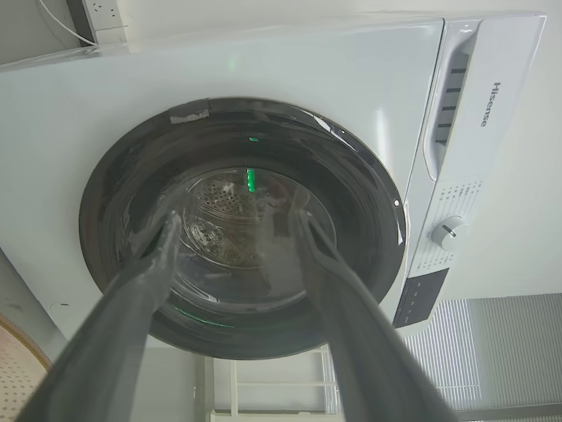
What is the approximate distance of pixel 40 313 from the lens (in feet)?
1.931

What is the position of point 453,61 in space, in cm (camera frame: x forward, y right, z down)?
(35.3, 20.3, -17.7)

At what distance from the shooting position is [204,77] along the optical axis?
32.9 centimetres

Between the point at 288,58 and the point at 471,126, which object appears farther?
the point at 471,126

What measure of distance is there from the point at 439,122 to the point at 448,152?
0.180 feet

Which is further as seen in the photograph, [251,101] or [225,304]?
[225,304]

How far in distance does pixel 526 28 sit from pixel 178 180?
0.470 metres

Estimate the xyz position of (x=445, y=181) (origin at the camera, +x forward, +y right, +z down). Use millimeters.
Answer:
(462, 245, -45)

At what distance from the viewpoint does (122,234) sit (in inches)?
16.59

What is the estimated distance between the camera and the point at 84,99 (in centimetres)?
33.4

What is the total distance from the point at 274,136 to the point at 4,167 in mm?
418

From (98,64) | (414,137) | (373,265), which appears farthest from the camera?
(373,265)

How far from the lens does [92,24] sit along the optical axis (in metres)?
0.796

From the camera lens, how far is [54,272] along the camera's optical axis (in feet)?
1.669

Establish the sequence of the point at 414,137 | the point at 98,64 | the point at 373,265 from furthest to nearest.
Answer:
1. the point at 373,265
2. the point at 414,137
3. the point at 98,64

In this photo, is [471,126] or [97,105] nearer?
[97,105]

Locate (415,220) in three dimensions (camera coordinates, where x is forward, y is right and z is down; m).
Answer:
(0.497, 0.216, 0.015)

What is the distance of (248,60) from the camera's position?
324mm

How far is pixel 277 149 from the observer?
37.3cm

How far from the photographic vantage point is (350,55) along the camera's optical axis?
333 mm

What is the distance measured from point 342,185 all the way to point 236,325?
0.347 meters

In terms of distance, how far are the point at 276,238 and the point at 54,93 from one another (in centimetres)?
40.4

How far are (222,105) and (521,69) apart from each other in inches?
14.86
